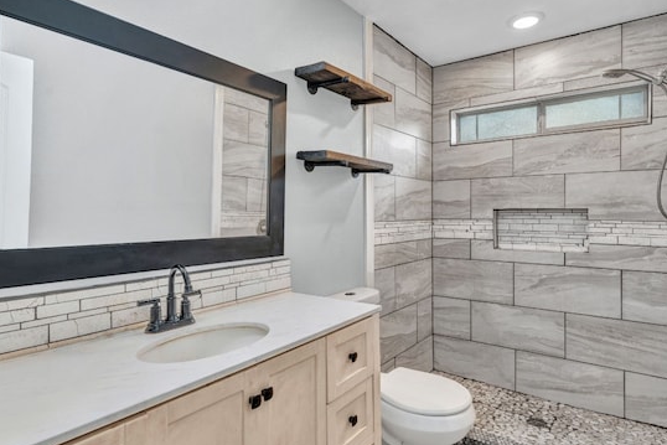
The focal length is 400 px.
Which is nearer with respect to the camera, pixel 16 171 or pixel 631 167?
pixel 16 171

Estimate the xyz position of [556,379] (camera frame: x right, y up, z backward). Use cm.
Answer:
(148, -105, -269)

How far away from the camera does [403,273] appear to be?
2.81 m

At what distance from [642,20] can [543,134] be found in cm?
83

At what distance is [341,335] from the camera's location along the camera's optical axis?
1.37m

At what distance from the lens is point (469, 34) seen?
2.66 meters

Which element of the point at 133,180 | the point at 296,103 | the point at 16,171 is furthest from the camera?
the point at 296,103

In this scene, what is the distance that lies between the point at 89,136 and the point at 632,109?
116 inches

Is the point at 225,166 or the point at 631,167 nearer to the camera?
the point at 225,166

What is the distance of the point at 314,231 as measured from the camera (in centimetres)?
206

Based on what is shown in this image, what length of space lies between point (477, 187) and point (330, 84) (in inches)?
60.3

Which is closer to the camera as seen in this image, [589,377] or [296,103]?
[296,103]

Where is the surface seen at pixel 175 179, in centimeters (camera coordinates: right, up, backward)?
(-57, 16, -144)

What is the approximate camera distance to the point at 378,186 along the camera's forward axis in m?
2.55

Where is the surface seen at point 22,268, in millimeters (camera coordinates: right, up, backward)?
(-826, -122, -1075)

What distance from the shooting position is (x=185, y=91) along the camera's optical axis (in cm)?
148

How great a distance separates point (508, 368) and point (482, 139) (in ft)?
5.50

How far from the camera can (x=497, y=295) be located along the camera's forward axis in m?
2.92

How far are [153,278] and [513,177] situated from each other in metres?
2.47

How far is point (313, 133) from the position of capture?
2044 mm

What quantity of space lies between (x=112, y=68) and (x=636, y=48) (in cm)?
287

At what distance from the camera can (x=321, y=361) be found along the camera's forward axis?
1.29 metres

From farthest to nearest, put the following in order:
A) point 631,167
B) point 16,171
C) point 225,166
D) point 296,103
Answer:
point 631,167 → point 296,103 → point 225,166 → point 16,171
